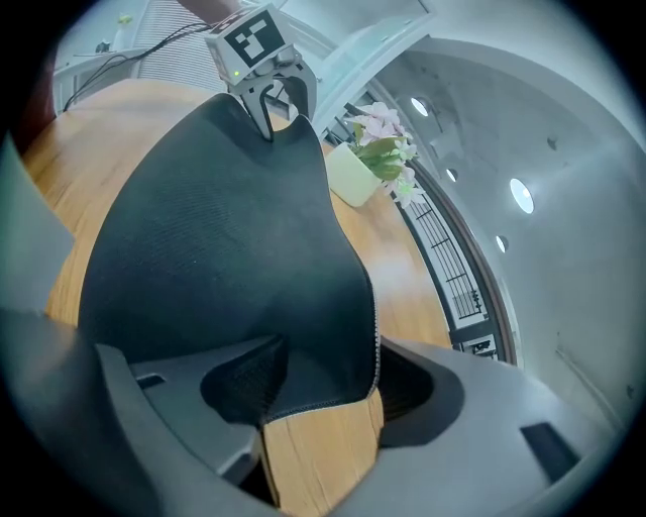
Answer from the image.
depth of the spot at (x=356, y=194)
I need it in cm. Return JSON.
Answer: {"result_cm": 28.0}
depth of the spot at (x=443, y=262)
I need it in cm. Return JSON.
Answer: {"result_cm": 451.7}
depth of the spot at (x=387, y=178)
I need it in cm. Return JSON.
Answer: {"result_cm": 22.1}
